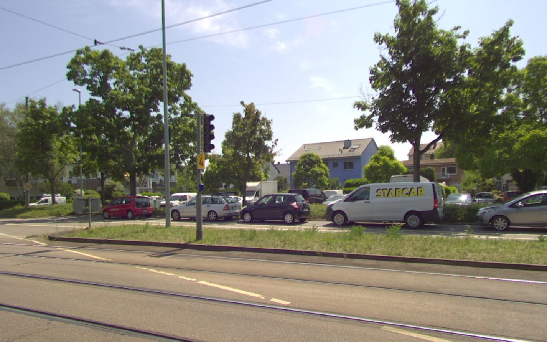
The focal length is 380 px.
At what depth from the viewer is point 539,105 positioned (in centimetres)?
3451

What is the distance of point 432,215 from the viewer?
50.7ft

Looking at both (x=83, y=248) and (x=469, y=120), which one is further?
(x=469, y=120)

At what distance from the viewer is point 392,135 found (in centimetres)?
1952

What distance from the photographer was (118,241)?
11.4 metres

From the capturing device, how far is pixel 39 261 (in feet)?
28.9

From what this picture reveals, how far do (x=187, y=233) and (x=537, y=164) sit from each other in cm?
3086

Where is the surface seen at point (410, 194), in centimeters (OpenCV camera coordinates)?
(565, 93, 1591)

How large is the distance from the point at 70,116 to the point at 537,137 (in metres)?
34.7

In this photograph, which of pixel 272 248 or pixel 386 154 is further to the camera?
pixel 386 154

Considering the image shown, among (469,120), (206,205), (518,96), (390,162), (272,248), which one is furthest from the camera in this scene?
(390,162)

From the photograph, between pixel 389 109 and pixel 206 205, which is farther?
pixel 206 205

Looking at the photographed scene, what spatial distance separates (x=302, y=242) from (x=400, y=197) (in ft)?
25.0

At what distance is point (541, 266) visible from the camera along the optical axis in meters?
6.93

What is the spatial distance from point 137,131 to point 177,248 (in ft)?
64.4

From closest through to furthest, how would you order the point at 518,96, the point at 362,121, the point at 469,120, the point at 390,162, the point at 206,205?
1. the point at 469,120
2. the point at 362,121
3. the point at 206,205
4. the point at 518,96
5. the point at 390,162

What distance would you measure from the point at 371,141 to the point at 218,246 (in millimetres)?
56579

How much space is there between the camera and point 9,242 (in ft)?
41.9

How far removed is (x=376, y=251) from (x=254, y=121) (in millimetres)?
14430

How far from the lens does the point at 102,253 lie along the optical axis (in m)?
10.1

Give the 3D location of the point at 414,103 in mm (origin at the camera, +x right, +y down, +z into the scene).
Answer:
(6570, -3054, 18196)

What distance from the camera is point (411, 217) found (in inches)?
623

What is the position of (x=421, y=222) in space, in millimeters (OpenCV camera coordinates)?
(6044, 2039, 15683)
